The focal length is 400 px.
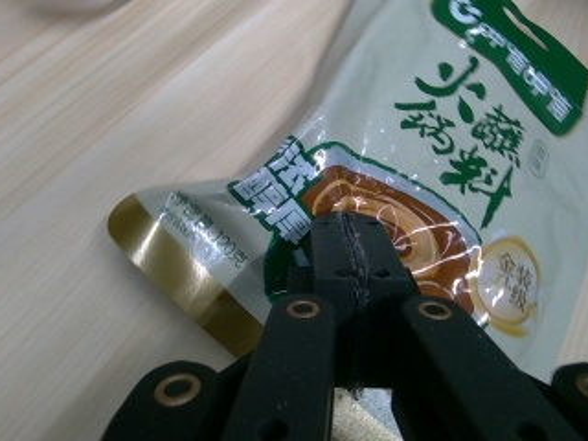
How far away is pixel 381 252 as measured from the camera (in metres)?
0.09

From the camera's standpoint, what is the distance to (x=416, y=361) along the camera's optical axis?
0.07m

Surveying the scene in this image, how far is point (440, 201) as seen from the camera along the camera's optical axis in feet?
0.35

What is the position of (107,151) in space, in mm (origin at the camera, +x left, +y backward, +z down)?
(54, -118, -20)

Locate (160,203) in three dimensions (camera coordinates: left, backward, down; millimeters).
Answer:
(35, -107, -5)

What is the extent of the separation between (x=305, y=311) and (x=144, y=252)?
5.2cm

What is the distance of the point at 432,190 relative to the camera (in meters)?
0.11

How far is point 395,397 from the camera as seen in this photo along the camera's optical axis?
0.254 ft

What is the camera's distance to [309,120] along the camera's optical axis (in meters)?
0.11

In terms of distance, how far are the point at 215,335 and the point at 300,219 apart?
33mm

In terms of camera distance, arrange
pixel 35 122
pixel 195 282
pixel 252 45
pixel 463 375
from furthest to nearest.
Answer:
pixel 252 45 → pixel 35 122 → pixel 195 282 → pixel 463 375

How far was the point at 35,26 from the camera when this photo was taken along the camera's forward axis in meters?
0.13

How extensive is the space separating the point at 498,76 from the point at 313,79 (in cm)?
7.0

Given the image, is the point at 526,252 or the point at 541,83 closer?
the point at 526,252

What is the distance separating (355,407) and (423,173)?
2.43 inches

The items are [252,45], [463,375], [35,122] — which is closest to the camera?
[463,375]

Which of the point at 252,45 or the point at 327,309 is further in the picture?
the point at 252,45

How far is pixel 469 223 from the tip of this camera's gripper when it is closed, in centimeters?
3.8

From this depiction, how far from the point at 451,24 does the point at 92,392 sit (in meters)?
0.16

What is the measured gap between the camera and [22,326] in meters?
0.10

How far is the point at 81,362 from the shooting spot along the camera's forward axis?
0.322ft

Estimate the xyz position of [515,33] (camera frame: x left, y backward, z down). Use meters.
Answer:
(-0.087, -0.152, -0.073)

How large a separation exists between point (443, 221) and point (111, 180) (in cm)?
9.3

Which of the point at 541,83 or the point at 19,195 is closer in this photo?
the point at 19,195

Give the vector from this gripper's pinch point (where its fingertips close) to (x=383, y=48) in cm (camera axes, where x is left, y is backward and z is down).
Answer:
(-1.5, -1.5, -6.3)

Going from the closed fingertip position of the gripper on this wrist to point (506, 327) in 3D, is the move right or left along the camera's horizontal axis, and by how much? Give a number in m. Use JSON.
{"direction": "right", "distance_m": 0.047}

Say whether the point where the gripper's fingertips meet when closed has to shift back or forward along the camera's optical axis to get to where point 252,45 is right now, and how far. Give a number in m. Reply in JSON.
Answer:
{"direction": "forward", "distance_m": 0.029}
